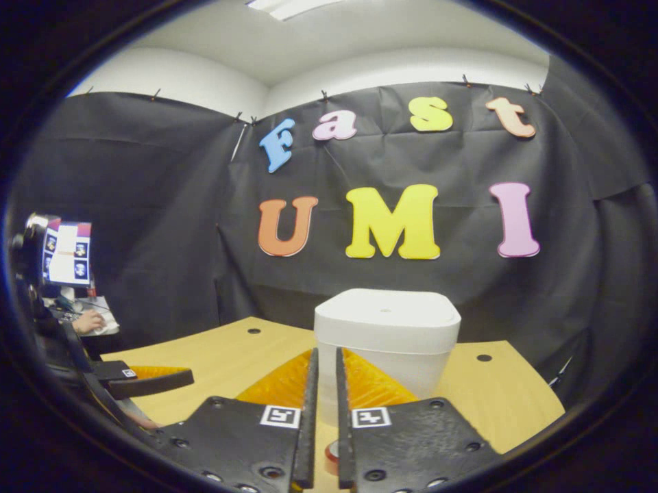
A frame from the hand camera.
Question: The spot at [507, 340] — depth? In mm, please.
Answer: 543 millimetres, roughly.

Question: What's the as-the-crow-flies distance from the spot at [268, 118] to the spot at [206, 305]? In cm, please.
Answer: Roughly 128.5 centimetres.

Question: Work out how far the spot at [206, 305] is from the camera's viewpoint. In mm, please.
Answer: It's 989 millimetres away.

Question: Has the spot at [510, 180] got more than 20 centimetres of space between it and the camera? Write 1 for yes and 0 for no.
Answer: 1

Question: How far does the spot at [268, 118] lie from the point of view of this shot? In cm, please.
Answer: It's about 109.5 centimetres away.

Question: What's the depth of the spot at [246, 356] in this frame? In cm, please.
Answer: That's 58.2 centimetres.

